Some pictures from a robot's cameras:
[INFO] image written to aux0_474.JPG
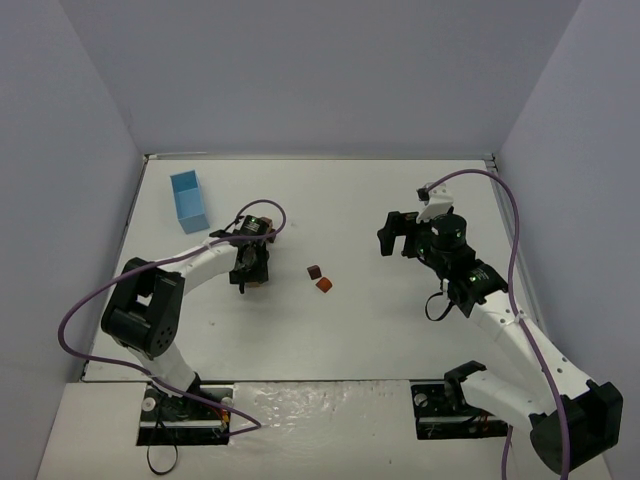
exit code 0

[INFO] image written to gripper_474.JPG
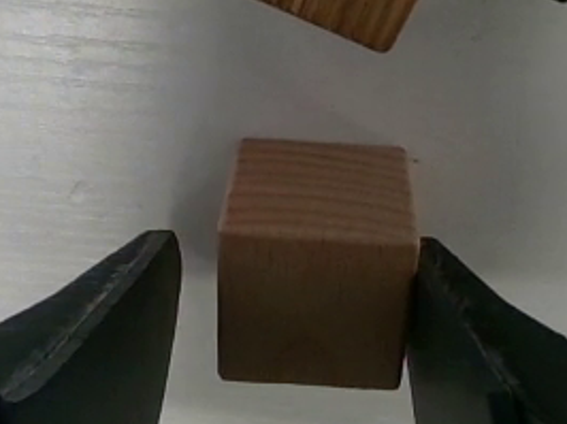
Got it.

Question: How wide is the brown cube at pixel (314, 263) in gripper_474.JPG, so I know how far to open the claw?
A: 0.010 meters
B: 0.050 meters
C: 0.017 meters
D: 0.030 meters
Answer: D

